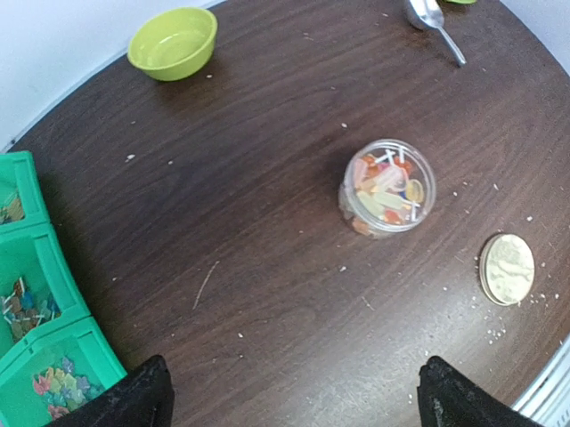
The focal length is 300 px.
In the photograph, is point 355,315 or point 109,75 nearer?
point 355,315

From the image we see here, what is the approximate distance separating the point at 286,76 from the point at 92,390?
44.2 cm

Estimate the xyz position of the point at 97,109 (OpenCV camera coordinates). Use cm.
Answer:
(-26.4, -15.2, 32.8)

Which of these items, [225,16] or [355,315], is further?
[225,16]

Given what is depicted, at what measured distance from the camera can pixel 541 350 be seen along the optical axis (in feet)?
0.902

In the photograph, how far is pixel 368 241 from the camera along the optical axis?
0.986 feet

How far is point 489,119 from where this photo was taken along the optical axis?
33.6 cm

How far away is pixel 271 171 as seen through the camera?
0.313 meters

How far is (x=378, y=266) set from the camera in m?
0.295

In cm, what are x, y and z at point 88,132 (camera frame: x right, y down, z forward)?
(-26.9, -11.8, 32.2)

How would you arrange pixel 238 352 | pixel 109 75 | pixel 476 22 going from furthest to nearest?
1. pixel 476 22
2. pixel 109 75
3. pixel 238 352

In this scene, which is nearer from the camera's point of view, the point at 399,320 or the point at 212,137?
the point at 399,320

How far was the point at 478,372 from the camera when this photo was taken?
0.272 m

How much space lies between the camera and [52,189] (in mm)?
305

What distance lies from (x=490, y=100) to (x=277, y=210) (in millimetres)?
343

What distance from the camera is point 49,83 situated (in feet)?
1.016

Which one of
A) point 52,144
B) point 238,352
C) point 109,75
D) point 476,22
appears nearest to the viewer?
point 238,352

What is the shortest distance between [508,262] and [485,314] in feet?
0.216

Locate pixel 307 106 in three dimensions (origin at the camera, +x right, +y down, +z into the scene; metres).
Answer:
(0.017, -0.134, 0.330)

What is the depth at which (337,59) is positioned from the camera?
0.346 meters

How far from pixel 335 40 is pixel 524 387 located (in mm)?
525

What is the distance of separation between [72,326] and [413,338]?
0.348m

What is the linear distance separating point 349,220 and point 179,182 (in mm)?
186
